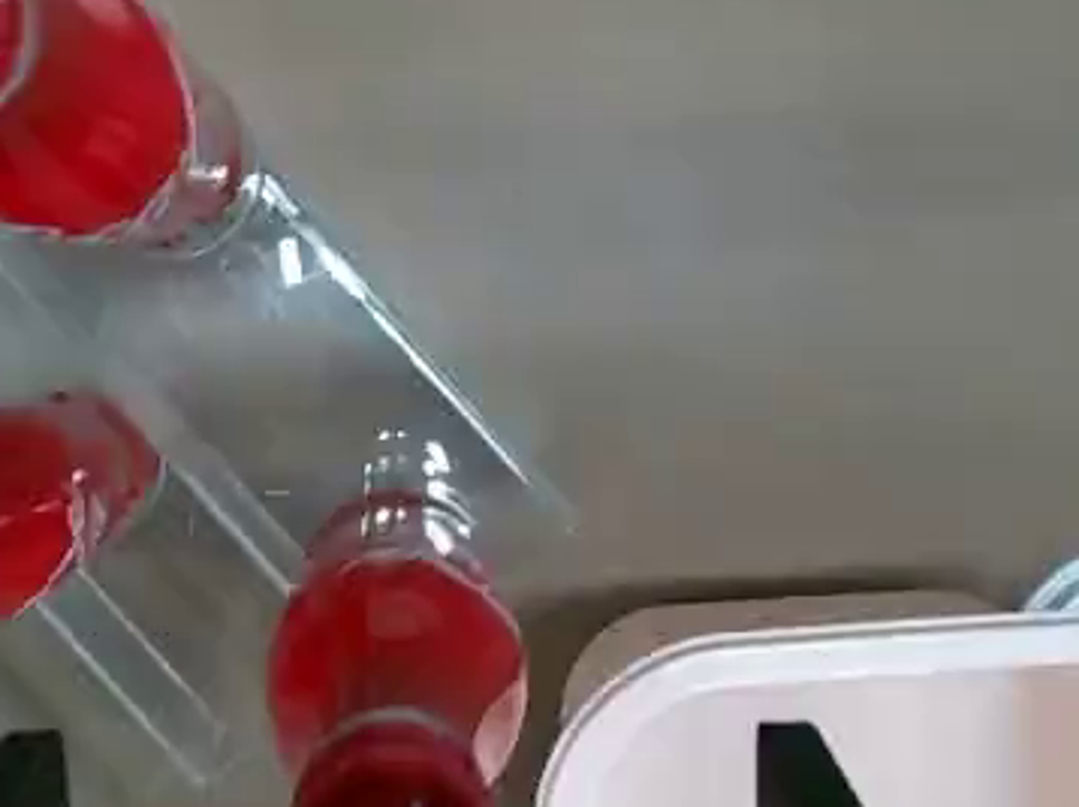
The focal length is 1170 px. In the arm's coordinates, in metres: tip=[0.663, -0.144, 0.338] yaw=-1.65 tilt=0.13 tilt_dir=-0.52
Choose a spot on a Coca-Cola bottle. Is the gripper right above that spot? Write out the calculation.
Coca-Cola bottle: at (390, 718)
Going straight down, the gripper lands at: (423, 660)
Gap right in the image: about -0.006 m
Gap up in the image: about -0.004 m
Image right, in the arm's axes = (cos(yaw), sin(yaw)) = (cos(-1.65), sin(-1.65)) = (-0.079, -0.997)
Image up, in the arm's axes = (-sin(yaw), cos(yaw)) = (0.997, -0.079)
Move = gap right * image right + gap up * image up = -0.006 * (-0.079, -0.997) + (-0.004) * (0.997, -0.079) = (-0.004, 0.006) m
New position = tip + move = (0.663, -0.144) + (-0.004, 0.006) = (0.659, -0.138) m
Distance to move = sqrt((-0.004)^2 + 0.006^2) = 0.007 m
Lined up (within 0.02 m)? 0.007 < 0.02, so yes
